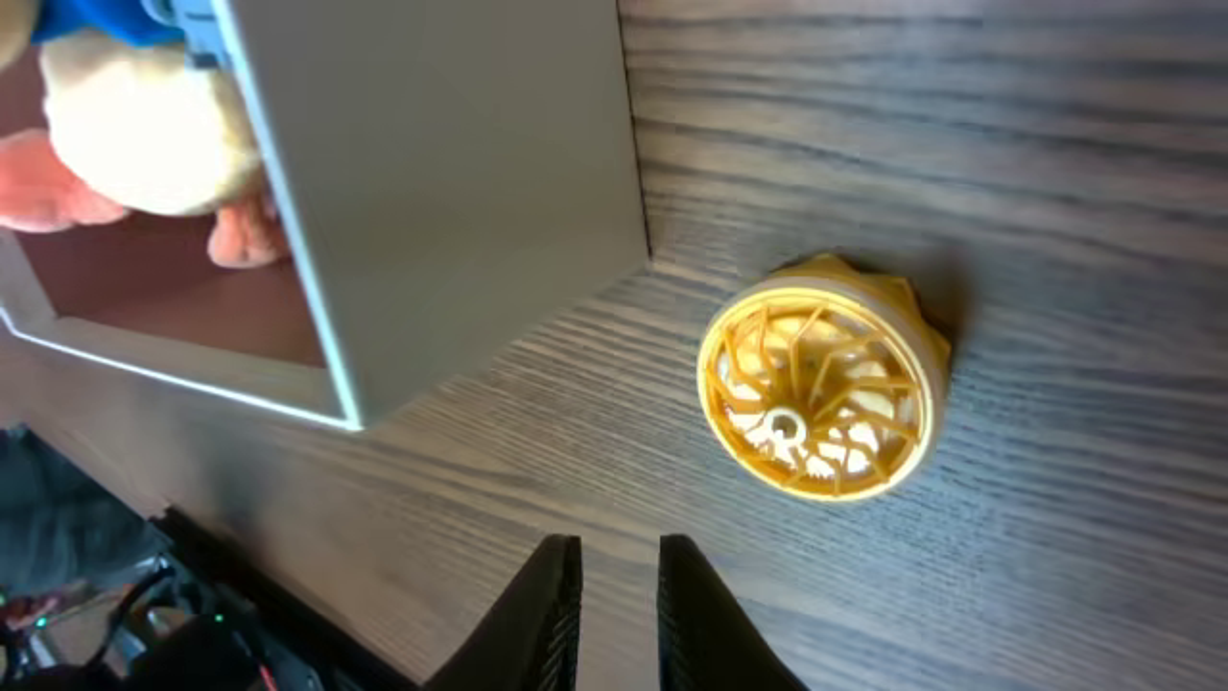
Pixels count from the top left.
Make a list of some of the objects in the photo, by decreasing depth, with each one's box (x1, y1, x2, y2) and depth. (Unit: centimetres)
1. plush toy: [0, 0, 288, 267], 18.2 cm
2. yellow plastic wheel: [697, 255, 950, 501], 12.6 cm
3. gray box: [0, 0, 647, 428], 10.9 cm

